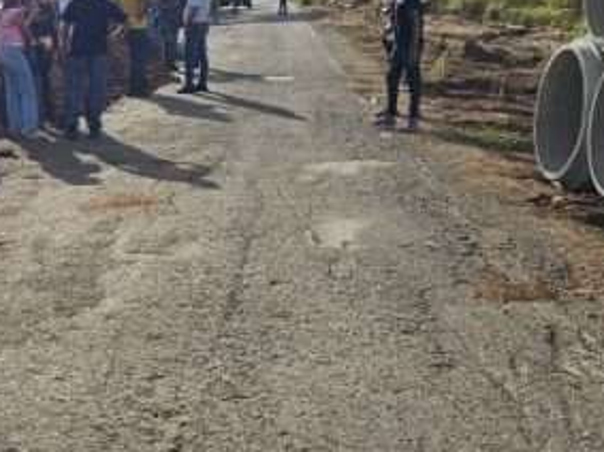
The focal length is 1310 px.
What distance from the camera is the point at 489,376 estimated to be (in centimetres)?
526

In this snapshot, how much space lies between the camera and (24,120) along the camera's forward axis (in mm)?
12450

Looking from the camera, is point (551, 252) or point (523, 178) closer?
point (551, 252)

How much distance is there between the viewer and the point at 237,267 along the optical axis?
23.2ft

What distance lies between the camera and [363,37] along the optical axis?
29.0 metres

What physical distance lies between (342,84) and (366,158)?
703cm

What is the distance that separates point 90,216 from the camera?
28.1ft

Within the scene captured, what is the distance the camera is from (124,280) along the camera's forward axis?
685 centimetres

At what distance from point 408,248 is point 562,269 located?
2.96ft

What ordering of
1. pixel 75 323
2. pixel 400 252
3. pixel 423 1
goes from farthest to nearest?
1. pixel 423 1
2. pixel 400 252
3. pixel 75 323

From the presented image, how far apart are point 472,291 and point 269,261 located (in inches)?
47.6

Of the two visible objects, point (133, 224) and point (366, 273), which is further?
point (133, 224)

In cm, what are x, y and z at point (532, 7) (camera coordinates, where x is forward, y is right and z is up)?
(2419, 432, 409)

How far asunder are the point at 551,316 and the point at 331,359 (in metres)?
1.24

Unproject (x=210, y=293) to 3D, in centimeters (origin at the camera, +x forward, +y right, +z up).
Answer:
(655, -45, -33)

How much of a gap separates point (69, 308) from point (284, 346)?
1263 millimetres

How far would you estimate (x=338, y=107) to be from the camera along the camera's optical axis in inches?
575

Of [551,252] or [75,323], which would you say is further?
[551,252]

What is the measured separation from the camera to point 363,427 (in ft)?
15.5

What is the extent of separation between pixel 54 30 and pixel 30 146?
2186 mm

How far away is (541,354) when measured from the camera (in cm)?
555

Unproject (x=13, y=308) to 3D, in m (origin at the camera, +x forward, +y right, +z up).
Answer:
(6.40, -1.38, -0.39)

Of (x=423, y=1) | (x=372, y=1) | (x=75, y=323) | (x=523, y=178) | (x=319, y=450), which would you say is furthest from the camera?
(x=372, y=1)
